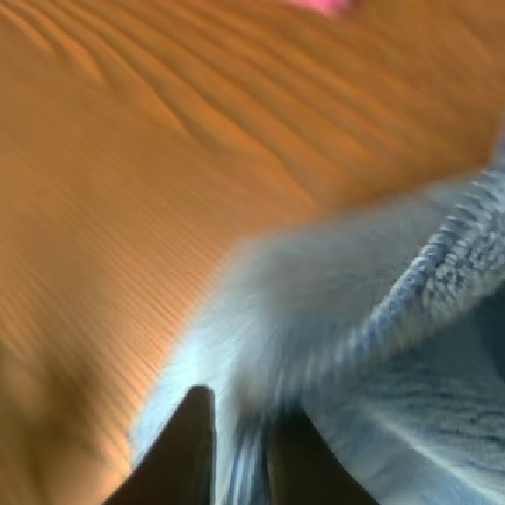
**Fingertips to the cloth at (473, 357): how far (m)?**
0.128 m

